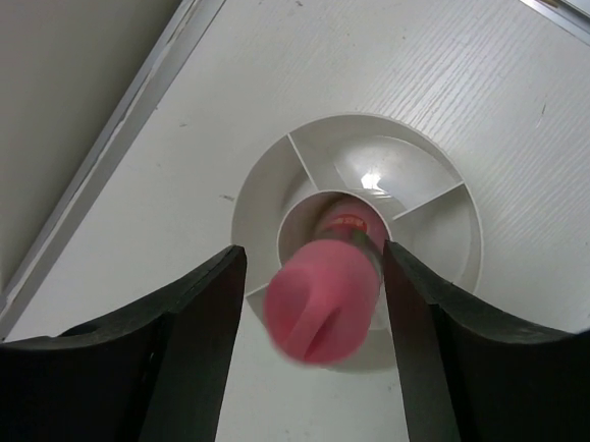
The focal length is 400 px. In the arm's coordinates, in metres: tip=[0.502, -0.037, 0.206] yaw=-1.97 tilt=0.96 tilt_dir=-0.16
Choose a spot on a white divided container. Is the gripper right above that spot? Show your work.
White divided container: at (368, 157)
Where the gripper would land: (395, 235)
Offset right in the picture ≈ -0.019 m
Offset up in the picture ≈ 0.061 m
Picture right, in the arm's axes = (cos(yaw), sin(yaw)) = (cos(-1.97), sin(-1.97)) = (-0.389, -0.921)
Picture up, in the arm's axes = (-sin(yaw), cos(yaw)) = (0.921, -0.389)
Move = offset right · picture right + offset up · picture up = -0.019 · (-0.389, -0.921) + 0.061 · (0.921, -0.389) = (0.064, -0.006) m
Goal = tip + move = (0.502, -0.037) + (0.064, -0.006) = (0.566, -0.043) m
Length of the move = √(0.064² + (-0.006)²) = 0.064 m
Lined up (within 0.02 m)? 0.064 ≥ 0.02, so no
